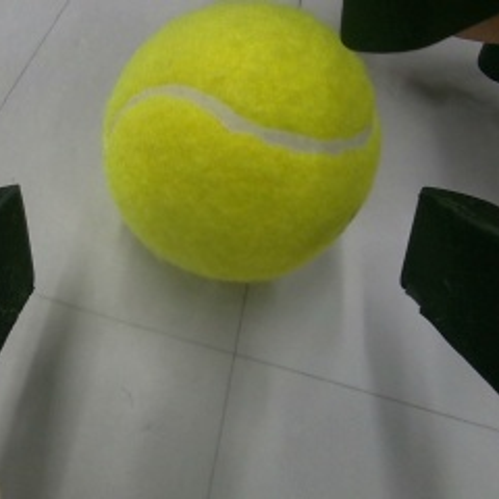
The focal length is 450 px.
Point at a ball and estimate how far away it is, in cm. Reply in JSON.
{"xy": [242, 140], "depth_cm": 8.1}
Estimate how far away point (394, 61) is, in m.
0.208
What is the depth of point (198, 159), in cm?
8.4
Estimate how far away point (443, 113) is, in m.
0.196
